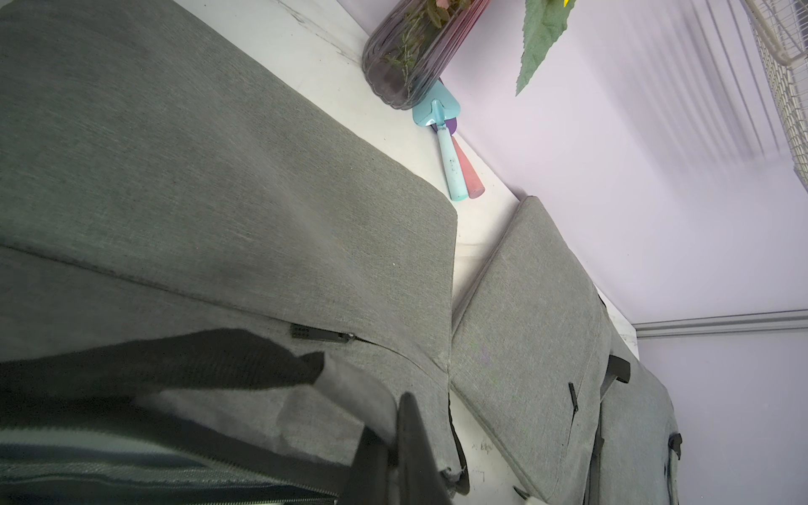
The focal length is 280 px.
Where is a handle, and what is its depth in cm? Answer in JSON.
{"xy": [458, 193], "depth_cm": 42.5}
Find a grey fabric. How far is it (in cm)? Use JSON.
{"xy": [534, 332], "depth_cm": 39.0}
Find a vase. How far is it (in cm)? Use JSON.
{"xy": [410, 48], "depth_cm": 36.3}
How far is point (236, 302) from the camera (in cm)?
19.3
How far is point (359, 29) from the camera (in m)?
0.42
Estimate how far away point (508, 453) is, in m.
0.32
